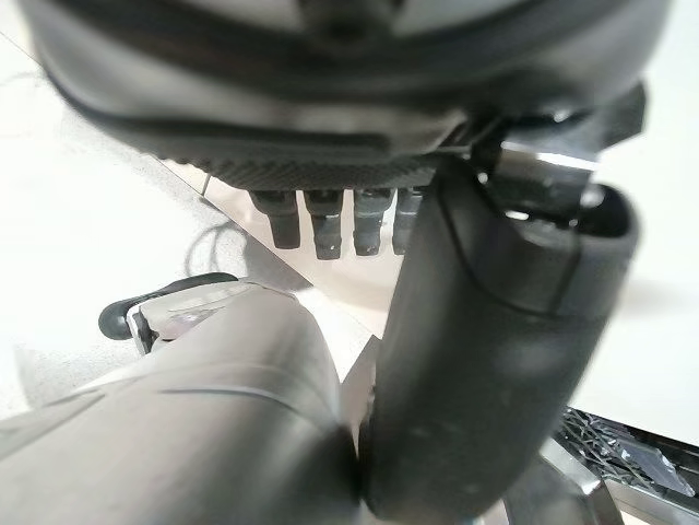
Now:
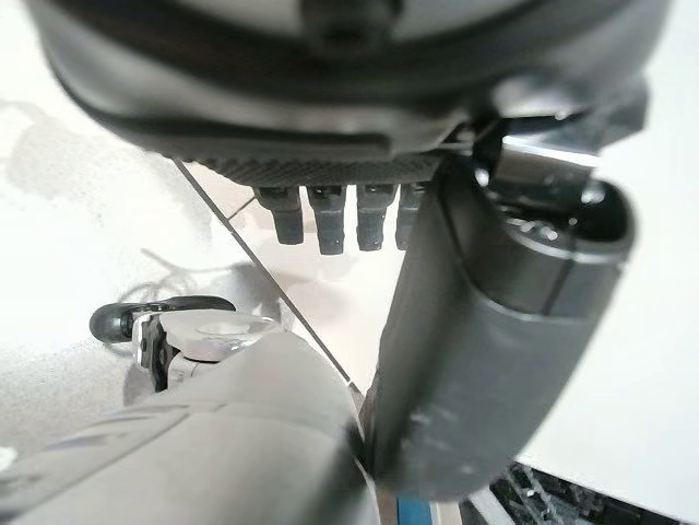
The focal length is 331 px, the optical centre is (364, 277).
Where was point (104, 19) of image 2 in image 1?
on the gripper
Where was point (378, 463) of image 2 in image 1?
on the gripper
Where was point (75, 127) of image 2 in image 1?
[27, 129]
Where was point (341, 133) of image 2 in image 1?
on the gripper
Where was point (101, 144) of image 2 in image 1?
[58, 141]
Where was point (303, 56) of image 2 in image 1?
on the gripper
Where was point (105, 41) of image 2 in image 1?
on the gripper
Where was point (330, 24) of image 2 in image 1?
on the gripper
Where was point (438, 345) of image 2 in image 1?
on the gripper
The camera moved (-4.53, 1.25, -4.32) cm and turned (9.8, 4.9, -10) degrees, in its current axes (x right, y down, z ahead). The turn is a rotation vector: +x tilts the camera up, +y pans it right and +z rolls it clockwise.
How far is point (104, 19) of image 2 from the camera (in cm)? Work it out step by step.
In image 1: it moves with the camera, so can't triangulate
Depth by eye ≈ 4.0 cm
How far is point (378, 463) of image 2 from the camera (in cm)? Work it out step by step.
In image 1: it moves with the camera, so can't triangulate
Depth by eye ≈ 7.6 cm
